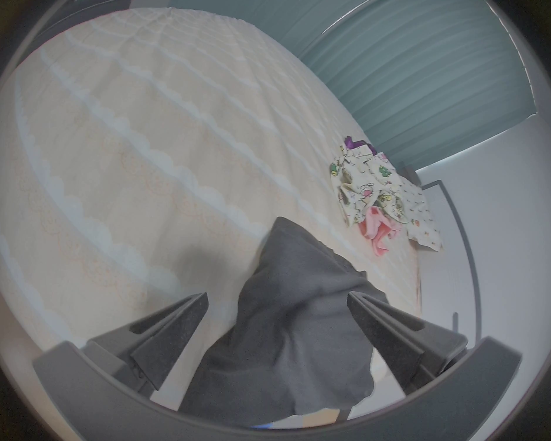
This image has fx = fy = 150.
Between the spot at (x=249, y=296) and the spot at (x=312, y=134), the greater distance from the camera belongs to the spot at (x=312, y=134).
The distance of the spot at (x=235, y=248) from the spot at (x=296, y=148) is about 195 millimetres.
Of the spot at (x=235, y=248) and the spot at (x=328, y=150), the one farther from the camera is the spot at (x=328, y=150).
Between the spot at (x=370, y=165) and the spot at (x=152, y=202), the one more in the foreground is the spot at (x=152, y=202).
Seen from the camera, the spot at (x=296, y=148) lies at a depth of 239 millimetres.
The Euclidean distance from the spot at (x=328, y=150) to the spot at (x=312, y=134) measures 58 millimetres.
